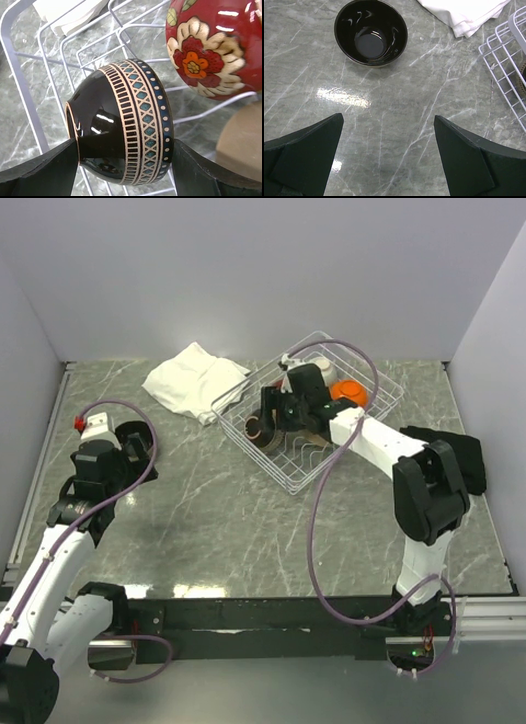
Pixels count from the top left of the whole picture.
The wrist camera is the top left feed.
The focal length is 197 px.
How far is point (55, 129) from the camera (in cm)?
30.4
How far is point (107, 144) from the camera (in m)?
0.131
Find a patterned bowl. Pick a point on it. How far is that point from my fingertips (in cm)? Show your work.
Where the fingertips would meet: pixel (124, 142), depth ~ 14.9 cm
Patterned bowl: pixel (118, 124), depth ~ 12.9 cm
Ahead = object depth - fingertip depth = 12.9 - 14.9 = -2.0 cm
Right of the fingertips ~ -0.3 cm
Down from the fingertips ~ -1.4 cm
Straight-line distance = sqrt(ahead**2 + right**2 + down**2) = sqrt((-2.0)**2 + (-0.3)**2 + (-1.4)**2) = 2.5 cm
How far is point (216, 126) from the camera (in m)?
0.230
